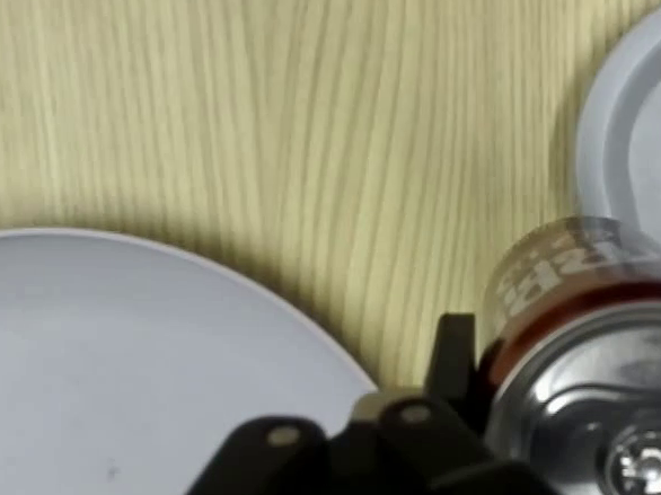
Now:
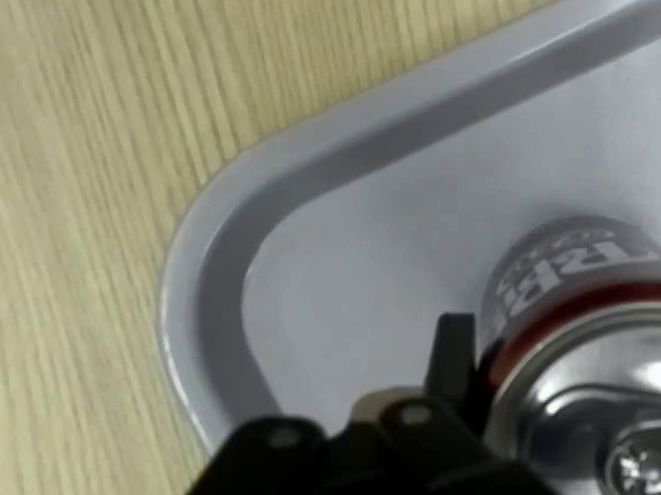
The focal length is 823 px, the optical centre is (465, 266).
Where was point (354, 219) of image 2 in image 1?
out of view
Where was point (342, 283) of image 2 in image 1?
out of view
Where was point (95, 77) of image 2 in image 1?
out of view
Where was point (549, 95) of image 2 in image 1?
out of view
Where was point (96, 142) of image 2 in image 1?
out of view
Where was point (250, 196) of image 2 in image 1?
out of view
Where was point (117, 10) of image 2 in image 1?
out of view
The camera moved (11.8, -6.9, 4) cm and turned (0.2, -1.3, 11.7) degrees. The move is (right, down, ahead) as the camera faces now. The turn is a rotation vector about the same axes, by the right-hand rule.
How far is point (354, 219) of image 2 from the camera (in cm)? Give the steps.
Match in image 1: out of view, so can't triangulate
Depth ≈ 23.9 cm
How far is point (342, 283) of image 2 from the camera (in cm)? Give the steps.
Match in image 1: out of view, so can't triangulate
Depth ≈ 24.2 cm
